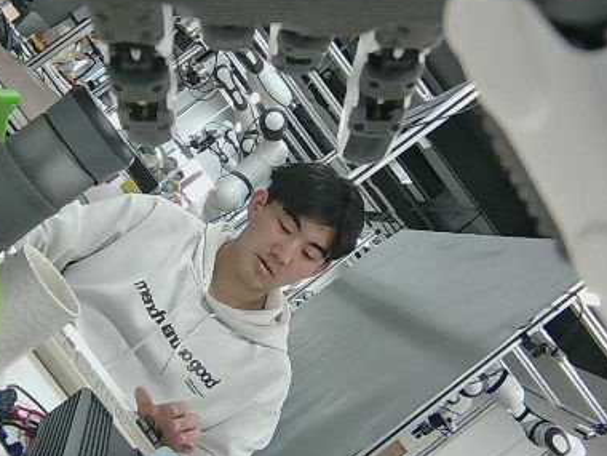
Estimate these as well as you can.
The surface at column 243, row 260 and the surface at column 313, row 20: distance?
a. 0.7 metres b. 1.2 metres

b.

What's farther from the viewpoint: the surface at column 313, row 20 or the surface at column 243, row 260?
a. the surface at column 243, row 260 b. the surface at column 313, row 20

a.

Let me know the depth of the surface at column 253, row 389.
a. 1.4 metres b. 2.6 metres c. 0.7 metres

a.

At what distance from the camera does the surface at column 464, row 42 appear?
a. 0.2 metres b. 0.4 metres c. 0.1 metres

c.

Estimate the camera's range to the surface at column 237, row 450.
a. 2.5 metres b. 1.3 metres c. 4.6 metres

b.

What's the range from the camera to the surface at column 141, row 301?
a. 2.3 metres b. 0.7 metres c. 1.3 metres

c.

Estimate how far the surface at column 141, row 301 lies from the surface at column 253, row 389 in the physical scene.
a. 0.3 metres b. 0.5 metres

a.

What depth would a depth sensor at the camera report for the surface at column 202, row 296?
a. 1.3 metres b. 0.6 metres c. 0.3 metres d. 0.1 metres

a.

